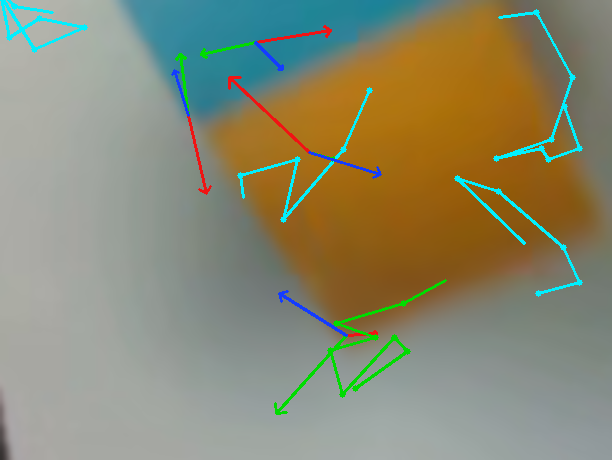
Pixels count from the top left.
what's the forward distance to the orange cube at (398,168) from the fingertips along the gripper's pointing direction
The orange cube at (398,168) is 3.0cm ahead.
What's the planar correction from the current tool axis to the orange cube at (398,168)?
The offset is 0.6cm to the left and 1.6cm up.
